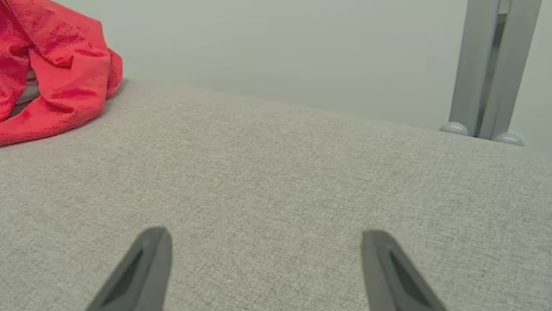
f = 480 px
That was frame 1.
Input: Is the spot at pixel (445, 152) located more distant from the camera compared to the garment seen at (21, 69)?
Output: No
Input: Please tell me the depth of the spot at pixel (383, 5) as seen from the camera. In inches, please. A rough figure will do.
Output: About 26 inches
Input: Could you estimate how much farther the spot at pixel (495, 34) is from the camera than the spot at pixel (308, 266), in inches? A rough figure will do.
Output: About 15 inches
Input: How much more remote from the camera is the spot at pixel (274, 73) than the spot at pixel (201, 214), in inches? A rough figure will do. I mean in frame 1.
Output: About 19 inches
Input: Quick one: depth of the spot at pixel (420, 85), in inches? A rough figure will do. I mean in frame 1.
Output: About 27 inches
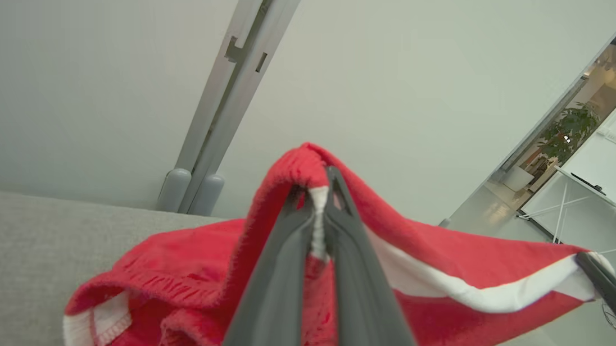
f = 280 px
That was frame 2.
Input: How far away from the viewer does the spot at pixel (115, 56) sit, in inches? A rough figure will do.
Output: About 15 inches
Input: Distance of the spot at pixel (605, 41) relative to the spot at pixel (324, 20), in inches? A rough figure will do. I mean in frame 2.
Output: About 37 inches
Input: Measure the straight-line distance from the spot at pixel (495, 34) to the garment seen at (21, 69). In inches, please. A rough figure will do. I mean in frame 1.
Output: About 21 inches
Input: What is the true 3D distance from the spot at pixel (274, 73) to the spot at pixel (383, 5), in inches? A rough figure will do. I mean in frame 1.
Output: About 8 inches
